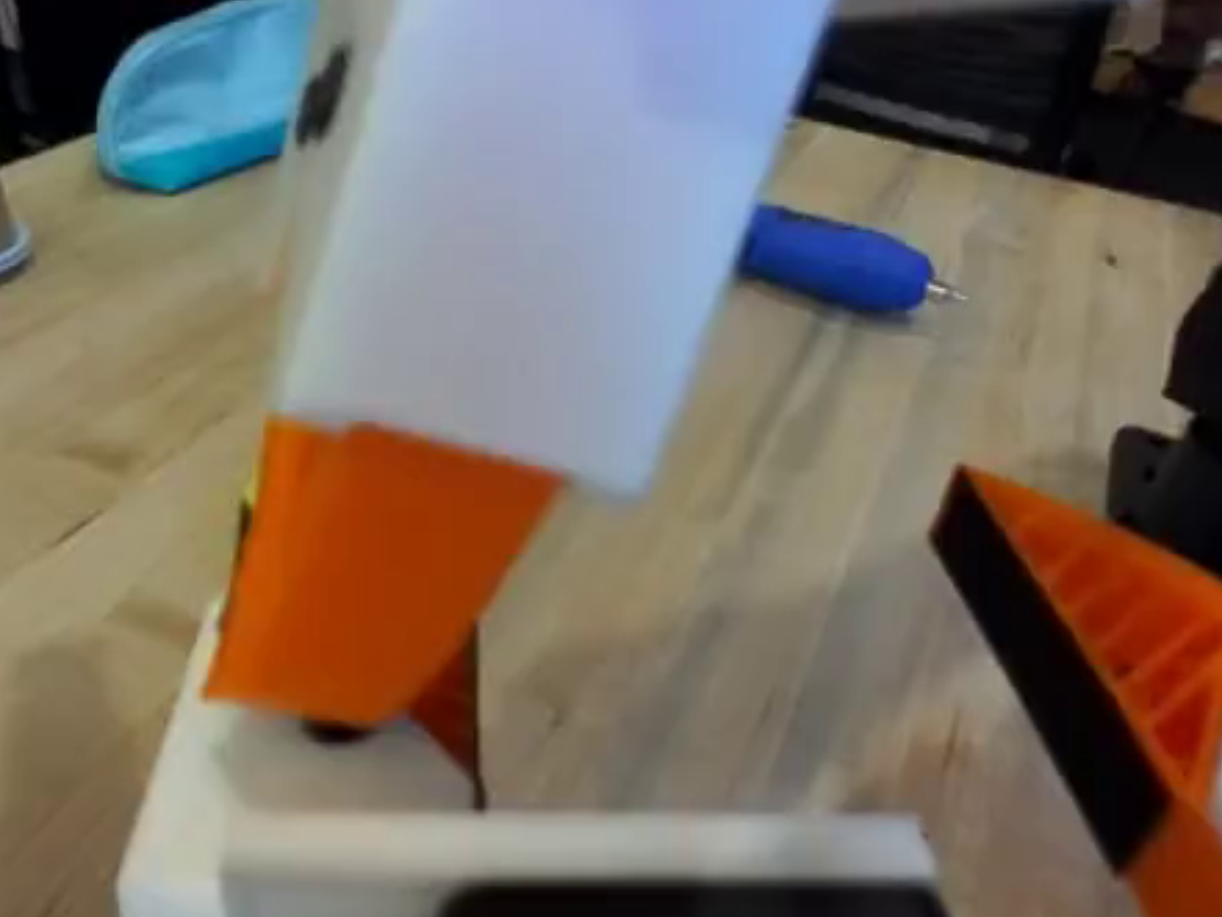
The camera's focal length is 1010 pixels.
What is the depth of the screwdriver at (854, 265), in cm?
57.4
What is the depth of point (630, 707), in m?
0.361
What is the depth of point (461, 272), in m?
0.087
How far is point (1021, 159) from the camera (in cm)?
155.9
